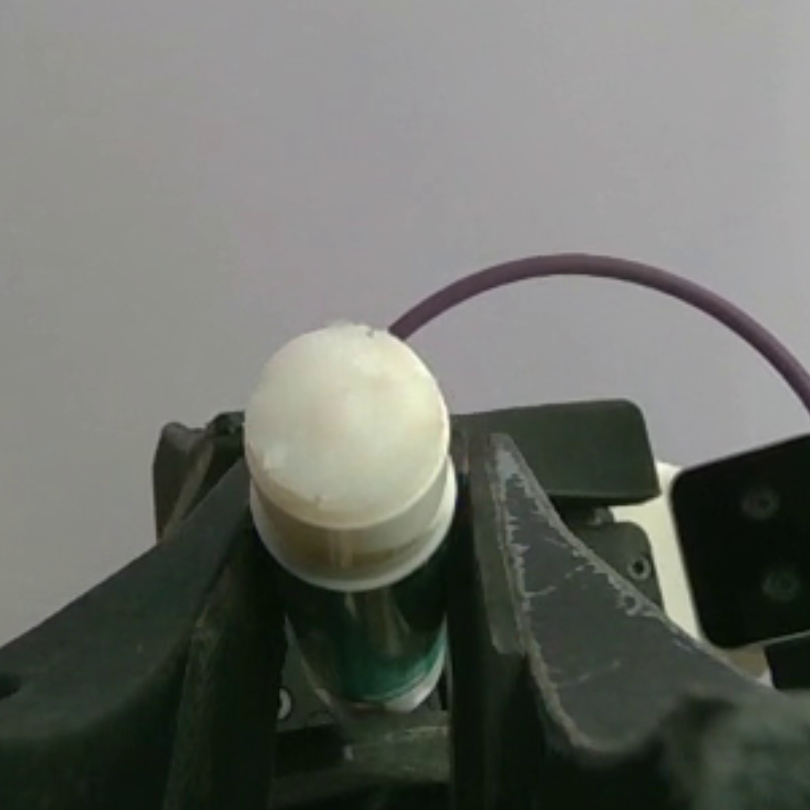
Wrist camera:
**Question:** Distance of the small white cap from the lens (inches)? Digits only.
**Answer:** 3.9

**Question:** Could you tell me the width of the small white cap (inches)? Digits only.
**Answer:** 0.7

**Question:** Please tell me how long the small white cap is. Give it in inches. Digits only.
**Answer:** 1.0

